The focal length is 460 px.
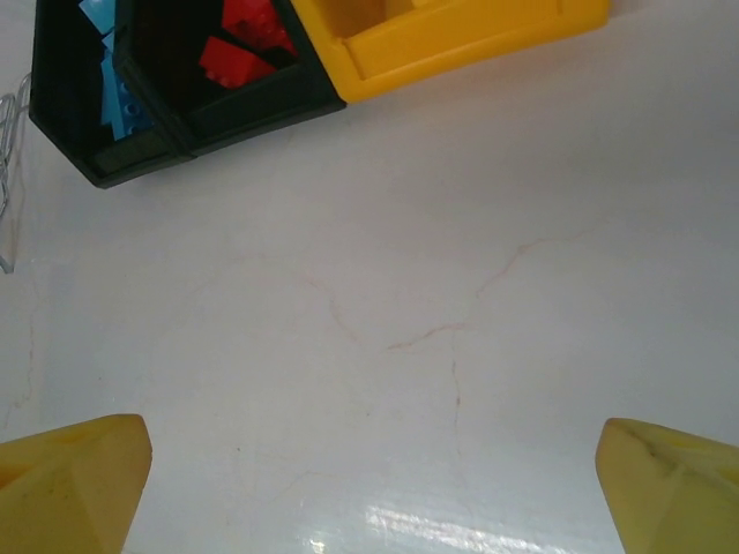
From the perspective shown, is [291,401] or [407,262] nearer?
[407,262]

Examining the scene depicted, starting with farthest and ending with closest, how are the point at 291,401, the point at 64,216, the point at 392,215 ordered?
the point at 64,216
the point at 291,401
the point at 392,215

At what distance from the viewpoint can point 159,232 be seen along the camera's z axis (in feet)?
1.169

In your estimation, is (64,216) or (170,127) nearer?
(170,127)

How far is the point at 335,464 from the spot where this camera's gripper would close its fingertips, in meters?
0.168

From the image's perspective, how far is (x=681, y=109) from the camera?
17.5cm

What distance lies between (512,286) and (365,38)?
0.428 ft

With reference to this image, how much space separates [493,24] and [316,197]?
0.133m

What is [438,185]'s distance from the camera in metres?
0.229

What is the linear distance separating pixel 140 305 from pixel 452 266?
26.6 centimetres

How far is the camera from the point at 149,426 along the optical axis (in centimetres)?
34.1

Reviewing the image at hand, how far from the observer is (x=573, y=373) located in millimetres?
187

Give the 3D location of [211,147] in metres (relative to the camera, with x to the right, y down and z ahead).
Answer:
(-0.098, -0.082, 0.285)

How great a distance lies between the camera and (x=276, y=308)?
0.281m

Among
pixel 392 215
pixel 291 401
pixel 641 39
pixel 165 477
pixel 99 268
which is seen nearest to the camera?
pixel 641 39

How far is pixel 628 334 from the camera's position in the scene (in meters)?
0.178

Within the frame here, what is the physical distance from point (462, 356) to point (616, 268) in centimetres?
7.6

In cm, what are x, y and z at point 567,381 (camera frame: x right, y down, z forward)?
(8.3, 4.4, 18.8)

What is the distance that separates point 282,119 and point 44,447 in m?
0.209

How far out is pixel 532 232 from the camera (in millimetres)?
201

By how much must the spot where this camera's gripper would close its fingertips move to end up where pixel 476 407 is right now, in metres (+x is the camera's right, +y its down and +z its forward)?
(0.049, 0.027, 0.114)

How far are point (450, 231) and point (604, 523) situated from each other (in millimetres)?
138

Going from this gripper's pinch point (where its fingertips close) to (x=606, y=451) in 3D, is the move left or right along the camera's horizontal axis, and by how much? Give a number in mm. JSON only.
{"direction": "right", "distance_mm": 47}

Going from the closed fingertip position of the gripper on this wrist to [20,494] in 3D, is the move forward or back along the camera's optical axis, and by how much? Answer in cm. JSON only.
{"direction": "back", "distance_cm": 3.1}

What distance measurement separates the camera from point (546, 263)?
0.646 ft

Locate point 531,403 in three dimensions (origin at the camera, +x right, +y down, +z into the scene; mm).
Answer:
(71, 55, 195)

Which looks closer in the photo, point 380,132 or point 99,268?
point 380,132
